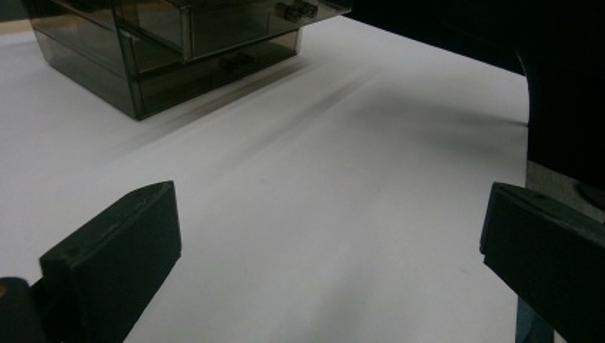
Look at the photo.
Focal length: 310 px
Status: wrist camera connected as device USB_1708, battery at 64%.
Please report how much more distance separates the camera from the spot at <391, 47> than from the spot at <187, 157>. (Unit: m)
~0.25 m

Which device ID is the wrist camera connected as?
USB_1708

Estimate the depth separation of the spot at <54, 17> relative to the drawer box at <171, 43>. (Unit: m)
~0.06 m

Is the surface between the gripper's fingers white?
Yes, the surface between the fingers is white.

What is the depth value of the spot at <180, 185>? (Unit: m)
~0.21 m

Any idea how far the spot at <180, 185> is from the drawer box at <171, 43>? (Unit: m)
~0.09 m

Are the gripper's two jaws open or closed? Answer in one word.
Open

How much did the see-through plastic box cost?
The photo doesn't show what the box cost, so I can't tell.

